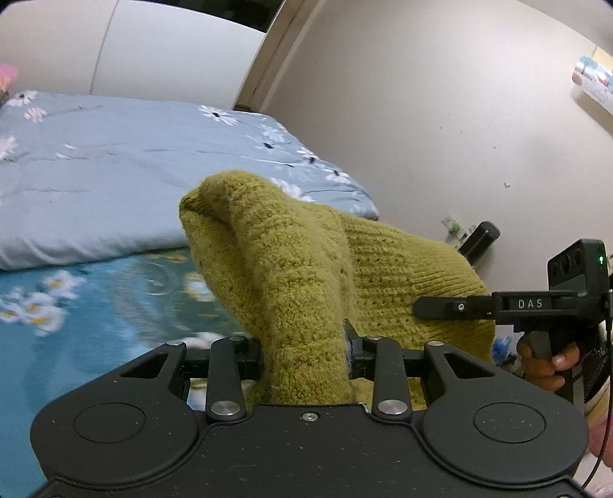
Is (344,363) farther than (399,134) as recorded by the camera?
No

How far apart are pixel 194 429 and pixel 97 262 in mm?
635

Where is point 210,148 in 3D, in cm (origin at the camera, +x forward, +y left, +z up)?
(100.7, 39.0, 41.5)

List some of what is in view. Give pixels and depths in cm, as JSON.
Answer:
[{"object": "green sweater", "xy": [299, 268], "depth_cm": 10.2}]

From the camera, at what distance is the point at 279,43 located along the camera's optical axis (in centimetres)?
285.1

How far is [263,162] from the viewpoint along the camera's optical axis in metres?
1.075

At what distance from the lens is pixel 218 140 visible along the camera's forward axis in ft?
3.626

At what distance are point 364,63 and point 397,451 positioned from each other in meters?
2.920

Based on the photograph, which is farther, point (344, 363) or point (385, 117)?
point (385, 117)

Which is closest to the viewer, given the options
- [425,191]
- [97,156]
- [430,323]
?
[430,323]

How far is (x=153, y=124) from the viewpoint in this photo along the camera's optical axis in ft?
3.170

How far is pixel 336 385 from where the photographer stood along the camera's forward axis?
0.088m

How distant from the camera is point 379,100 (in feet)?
7.219

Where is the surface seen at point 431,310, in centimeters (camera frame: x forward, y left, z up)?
(18.6, -8.4, -3.9)

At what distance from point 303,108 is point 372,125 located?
0.995m

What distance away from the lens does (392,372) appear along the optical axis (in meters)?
0.077

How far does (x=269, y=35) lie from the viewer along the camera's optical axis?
8.889ft

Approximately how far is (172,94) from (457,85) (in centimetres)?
203.2
